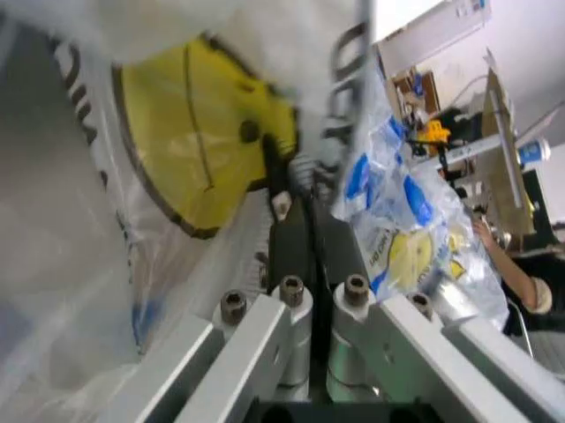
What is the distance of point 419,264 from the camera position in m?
0.72

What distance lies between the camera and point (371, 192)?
87.8 cm

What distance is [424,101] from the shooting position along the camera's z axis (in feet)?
12.43

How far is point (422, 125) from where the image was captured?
374.1 cm

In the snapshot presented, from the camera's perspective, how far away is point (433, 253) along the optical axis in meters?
0.73

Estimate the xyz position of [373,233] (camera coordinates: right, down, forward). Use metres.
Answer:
(0.264, 0.042, 0.823)

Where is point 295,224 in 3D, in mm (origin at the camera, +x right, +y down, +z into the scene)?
(6, 3, 121)

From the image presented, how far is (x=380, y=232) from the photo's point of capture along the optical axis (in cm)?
81.9

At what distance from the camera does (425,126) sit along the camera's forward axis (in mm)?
3759

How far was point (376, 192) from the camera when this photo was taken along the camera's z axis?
88.6 cm

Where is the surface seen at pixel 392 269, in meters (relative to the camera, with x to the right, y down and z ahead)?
(0.283, 0.105, 0.734)

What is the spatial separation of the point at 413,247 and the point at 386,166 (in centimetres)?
20.2

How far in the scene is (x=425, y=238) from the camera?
0.75 m
